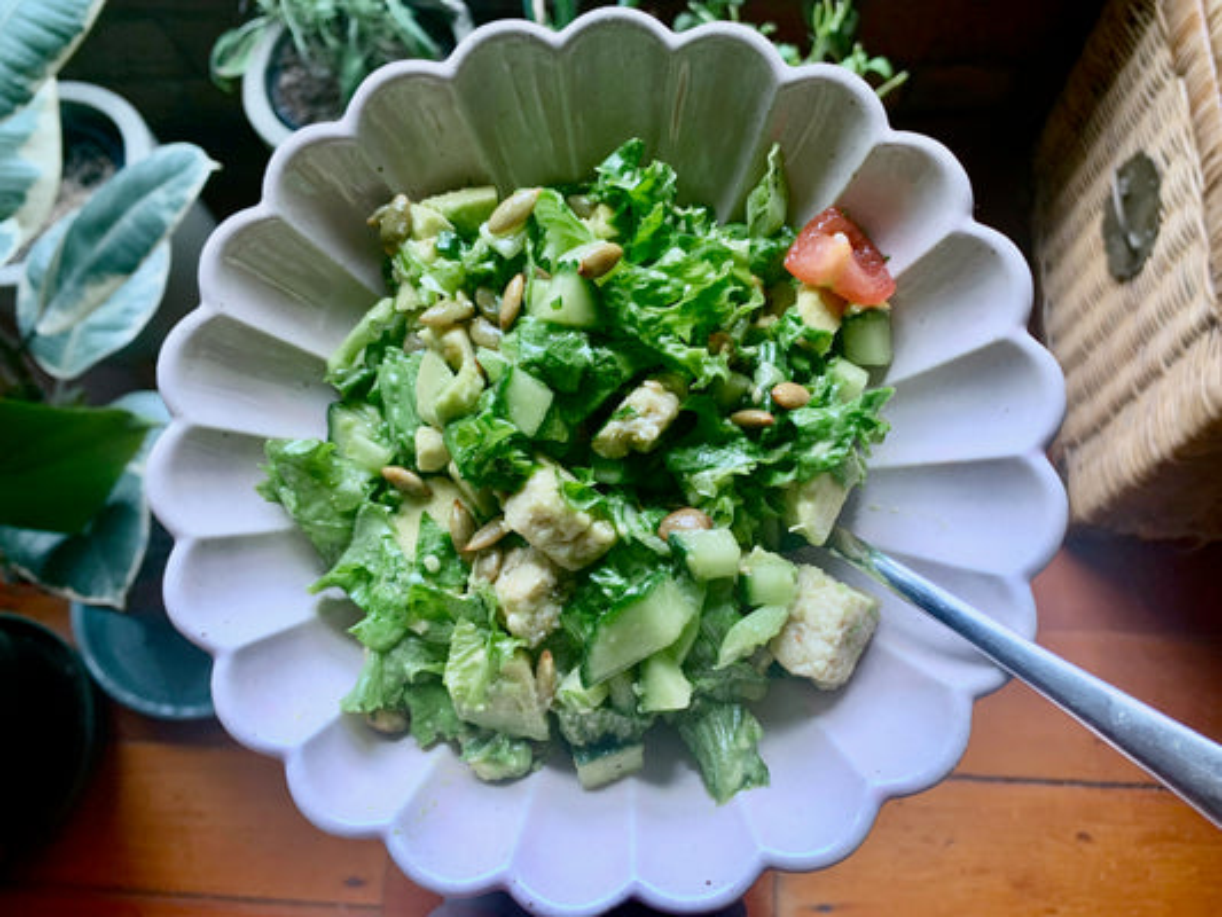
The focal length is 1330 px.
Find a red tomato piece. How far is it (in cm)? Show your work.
Position in the image: (840, 260)
Opposite edges: (801, 232), (890, 294)
Apparent size = √((890 - 801)² + (294 - 232)²) = 108 px
Physical size ≈ 2.9 cm
Depth = focal length × physical size / apparent size = 1330 × 2.9 / 108 = 35.7 cm
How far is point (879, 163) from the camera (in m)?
0.349
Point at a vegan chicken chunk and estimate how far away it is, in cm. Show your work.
Position in the image: (824, 629)
Opposite edges: (810, 679), (837, 581)
Apparent size = √((837 - 810)² + (679 - 581)²) = 102 px
Physical size ≈ 2.6 cm
Depth = focal length × physical size / apparent size = 1330 × 2.6 / 102 = 33.9 cm
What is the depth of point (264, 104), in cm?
44.7
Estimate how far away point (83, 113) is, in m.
0.456
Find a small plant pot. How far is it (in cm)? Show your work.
Position in the image: (145, 647)
Opposite edges: (152, 523), (173, 718)
Apparent size = √((173 - 152)² + (718 - 523)²) = 196 px
Physical size ≈ 6.7 cm
Depth = focal length × physical size / apparent size = 1330 × 6.7 / 196 = 45.5 cm
